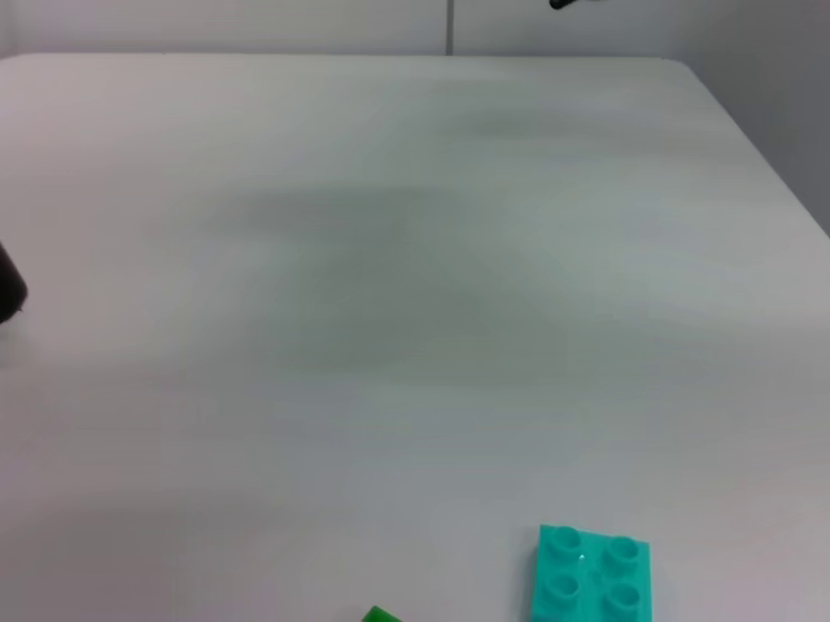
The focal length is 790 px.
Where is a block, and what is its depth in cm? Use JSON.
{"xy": [592, 575], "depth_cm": 22.1}
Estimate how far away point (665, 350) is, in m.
0.32
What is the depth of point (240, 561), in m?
0.24
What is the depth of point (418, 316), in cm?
34.6
